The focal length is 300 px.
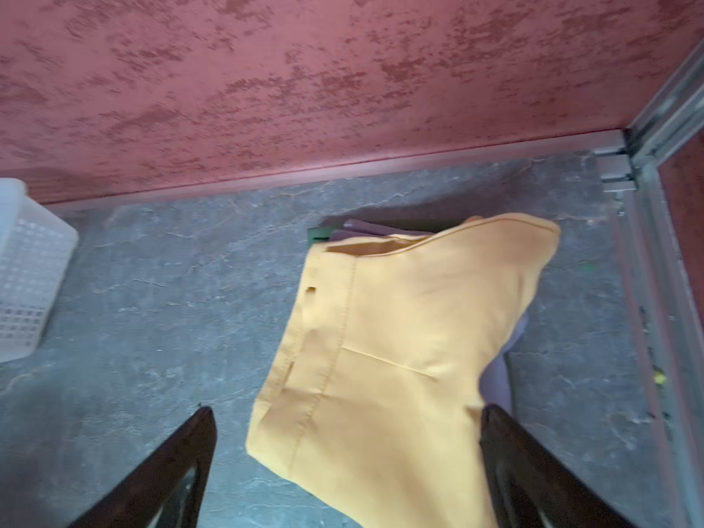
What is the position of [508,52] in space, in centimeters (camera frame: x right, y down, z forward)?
(13.2, -16.7, 25.1)

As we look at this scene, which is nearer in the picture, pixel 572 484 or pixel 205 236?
pixel 572 484

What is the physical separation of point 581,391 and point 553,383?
20 mm

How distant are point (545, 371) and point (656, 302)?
4.80 inches

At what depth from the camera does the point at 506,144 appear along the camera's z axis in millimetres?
342

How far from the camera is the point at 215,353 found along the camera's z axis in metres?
0.370

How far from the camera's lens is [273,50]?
25.1 cm

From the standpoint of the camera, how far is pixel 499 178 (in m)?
0.332

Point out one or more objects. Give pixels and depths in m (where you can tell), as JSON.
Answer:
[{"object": "yellow skirt", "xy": [397, 348], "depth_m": 0.248}, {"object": "lavender skirt", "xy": [494, 389]}, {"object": "green skirt", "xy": [317, 234]}]

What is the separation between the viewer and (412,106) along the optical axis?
1.007 ft

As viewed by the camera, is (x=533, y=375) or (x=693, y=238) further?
(x=693, y=238)

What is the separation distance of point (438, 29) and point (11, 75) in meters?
0.409

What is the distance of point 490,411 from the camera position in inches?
3.71

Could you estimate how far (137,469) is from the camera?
67 millimetres

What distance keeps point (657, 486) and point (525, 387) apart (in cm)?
10.3

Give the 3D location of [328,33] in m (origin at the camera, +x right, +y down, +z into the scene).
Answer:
(-0.020, -0.175, 0.236)

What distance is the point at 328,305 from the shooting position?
287mm

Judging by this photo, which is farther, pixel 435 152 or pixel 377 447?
pixel 435 152
